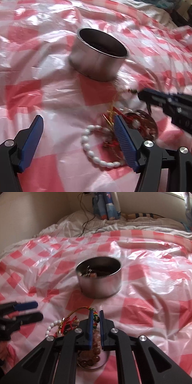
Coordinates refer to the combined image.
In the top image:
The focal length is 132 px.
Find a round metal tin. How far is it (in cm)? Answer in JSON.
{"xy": [98, 56], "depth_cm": 18.5}
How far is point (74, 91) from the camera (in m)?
0.183
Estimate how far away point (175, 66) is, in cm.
35.8
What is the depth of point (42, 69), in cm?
18.9
